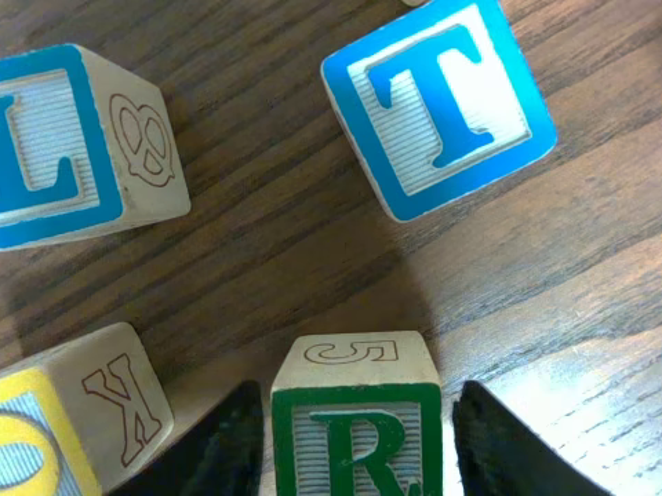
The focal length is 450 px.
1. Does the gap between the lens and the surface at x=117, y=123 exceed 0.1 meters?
No.
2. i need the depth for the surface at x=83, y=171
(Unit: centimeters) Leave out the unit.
7.6
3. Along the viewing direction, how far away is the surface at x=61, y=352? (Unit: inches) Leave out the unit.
3.5
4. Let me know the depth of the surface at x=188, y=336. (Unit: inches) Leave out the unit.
4.3
